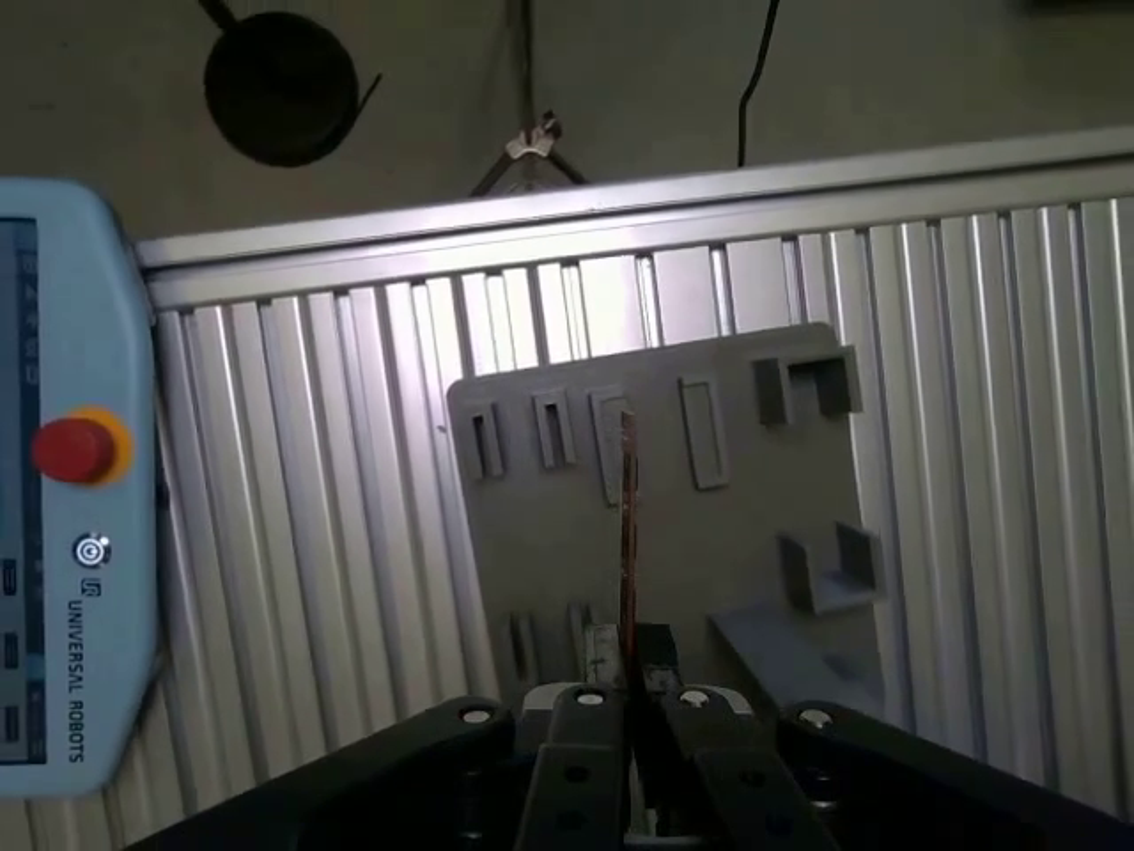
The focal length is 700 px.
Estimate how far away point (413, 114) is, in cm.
113.4
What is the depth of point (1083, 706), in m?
0.393
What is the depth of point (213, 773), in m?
0.370
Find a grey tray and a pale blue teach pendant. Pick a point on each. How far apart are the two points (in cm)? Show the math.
Grey tray: pixel (745, 515), depth ≈ 37.0 cm
Pale blue teach pendant: pixel (62, 534), depth ≈ 32.7 cm
Gap across the image ≈ 33.2 cm
Depth gap = 37.0 - 32.7 = 4.3 cm
Distance = √(gap across the image² + depth gap²) = √(33.2² + 4.3²) = 33.5 cm
